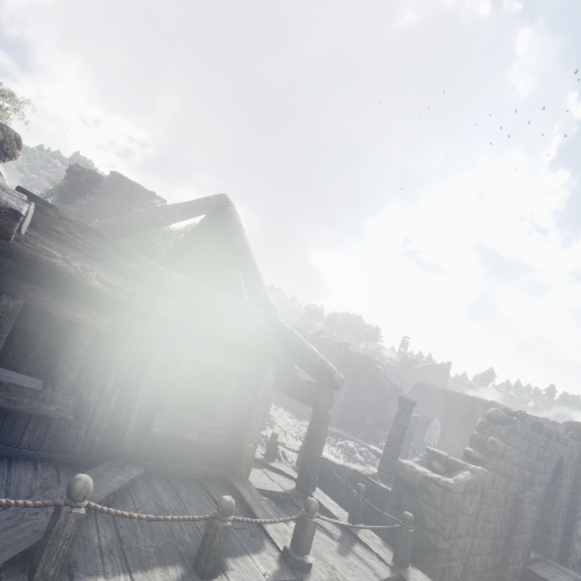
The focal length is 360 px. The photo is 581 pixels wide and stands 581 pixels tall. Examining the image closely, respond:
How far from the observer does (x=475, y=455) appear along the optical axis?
358 inches

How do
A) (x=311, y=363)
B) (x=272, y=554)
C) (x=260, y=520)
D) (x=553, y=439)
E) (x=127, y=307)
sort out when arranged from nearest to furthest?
(x=260, y=520), (x=272, y=554), (x=127, y=307), (x=311, y=363), (x=553, y=439)

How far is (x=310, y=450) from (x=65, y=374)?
5029mm

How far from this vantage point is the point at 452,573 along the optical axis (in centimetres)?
715

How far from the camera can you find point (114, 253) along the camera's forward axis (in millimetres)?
5238

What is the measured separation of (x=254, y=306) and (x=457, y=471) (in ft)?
20.1

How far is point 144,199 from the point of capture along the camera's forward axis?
27538 mm

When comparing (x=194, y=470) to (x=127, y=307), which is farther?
(x=194, y=470)

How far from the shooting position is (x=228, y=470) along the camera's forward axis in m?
6.34

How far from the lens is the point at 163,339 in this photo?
5693mm

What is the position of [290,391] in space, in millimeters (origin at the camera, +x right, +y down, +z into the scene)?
(14, 2462, 8653)

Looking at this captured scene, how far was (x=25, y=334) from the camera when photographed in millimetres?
9931

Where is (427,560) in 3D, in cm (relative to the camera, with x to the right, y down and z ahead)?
(272, 535, 694)

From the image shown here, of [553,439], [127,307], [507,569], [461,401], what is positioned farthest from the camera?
[461,401]

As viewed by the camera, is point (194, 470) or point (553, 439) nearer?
point (194, 470)

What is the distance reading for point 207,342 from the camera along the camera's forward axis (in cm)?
615

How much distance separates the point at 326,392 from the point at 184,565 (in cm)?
476

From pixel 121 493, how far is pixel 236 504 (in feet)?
6.08

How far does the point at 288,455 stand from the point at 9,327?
12.3 meters

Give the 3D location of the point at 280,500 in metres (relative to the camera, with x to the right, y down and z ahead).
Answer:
(-0.19, 4.12, 6.98)

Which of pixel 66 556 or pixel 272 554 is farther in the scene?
pixel 272 554

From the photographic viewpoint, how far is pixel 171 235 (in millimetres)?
21589

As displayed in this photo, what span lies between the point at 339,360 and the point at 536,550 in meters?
21.7
